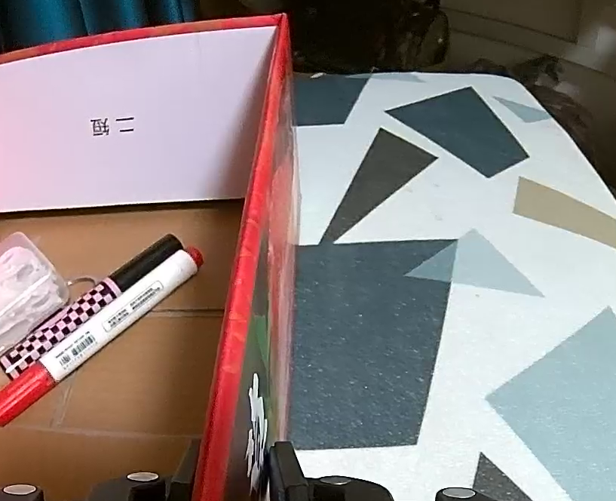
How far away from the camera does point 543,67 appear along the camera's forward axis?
3.409 feet

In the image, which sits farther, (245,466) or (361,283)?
(361,283)

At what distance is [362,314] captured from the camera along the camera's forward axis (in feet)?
0.982

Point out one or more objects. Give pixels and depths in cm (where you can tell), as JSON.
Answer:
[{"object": "checkered band", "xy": [106, 296]}, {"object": "red-capped marker", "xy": [95, 341], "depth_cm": 26.9}]

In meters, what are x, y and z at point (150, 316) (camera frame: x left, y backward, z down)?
(0.084, -0.292, 0.035)

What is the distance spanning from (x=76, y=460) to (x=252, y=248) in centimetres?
15.7

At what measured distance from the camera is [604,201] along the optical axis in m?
0.380

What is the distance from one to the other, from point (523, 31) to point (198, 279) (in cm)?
98.3

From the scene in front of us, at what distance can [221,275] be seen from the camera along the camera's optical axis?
31.1 centimetres

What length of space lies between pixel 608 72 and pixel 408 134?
0.803m

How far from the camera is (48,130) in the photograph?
32.8cm

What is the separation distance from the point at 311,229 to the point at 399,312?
8.7 cm

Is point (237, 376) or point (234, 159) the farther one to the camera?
point (234, 159)

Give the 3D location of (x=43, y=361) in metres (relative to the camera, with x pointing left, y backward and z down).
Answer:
(0.130, -0.253, 0.053)

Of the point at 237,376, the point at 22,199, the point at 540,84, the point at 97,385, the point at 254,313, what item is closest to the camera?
the point at 237,376

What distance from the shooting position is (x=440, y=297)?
307 mm

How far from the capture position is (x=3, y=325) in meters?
0.258

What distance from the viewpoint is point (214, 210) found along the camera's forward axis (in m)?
0.356
